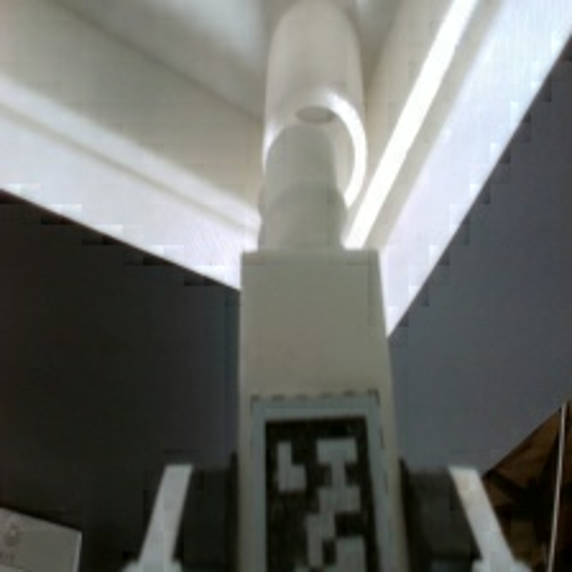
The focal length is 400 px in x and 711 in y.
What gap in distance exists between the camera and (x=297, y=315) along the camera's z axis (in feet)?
0.260

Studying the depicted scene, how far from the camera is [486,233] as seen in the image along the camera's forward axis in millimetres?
180

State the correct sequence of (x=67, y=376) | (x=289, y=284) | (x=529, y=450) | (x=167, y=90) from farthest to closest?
1. (x=529, y=450)
2. (x=67, y=376)
3. (x=167, y=90)
4. (x=289, y=284)

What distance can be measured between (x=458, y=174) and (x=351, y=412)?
74 millimetres

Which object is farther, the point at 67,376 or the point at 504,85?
the point at 67,376

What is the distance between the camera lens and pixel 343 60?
12.1 centimetres

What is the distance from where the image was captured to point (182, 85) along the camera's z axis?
14.2 centimetres

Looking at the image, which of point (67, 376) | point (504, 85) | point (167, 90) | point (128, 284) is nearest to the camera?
point (504, 85)

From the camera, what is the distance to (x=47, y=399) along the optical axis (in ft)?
0.866

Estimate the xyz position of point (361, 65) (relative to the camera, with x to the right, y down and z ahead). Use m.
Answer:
(0.025, -0.042, 0.140)

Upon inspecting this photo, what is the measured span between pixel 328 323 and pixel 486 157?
7.3 cm

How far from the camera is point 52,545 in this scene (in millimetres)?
354

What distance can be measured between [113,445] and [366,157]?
0.773 feet

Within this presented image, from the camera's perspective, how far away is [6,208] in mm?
182

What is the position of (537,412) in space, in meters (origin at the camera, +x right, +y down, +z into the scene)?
(0.153, 0.046, 0.251)

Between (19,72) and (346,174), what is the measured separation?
102 mm

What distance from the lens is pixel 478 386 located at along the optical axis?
0.785ft

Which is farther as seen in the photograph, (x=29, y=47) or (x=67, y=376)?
(x=67, y=376)

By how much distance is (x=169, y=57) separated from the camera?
0.466 feet

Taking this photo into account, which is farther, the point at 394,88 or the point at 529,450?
the point at 529,450

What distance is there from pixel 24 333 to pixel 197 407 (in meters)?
0.101

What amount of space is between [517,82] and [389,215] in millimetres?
44

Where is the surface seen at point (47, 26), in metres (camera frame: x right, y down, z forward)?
(-0.077, -0.046, 0.129)
